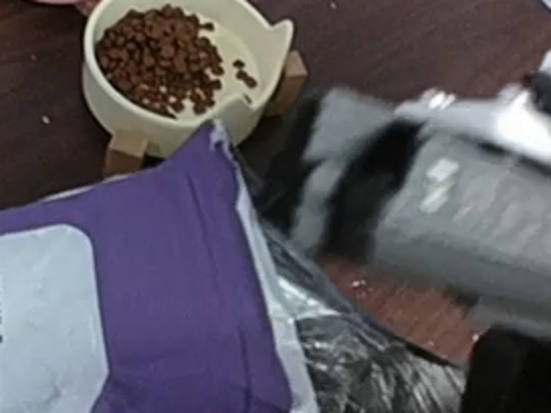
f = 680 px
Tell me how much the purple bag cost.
Can't tell from the photo
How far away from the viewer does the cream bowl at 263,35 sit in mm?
~446 mm.
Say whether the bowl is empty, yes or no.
No, it has brown pieces in it
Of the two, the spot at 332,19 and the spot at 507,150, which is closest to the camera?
The spot at 507,150.
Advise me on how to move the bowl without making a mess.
Keep it level and lift it slowly so the brown pieces inside don't spill.
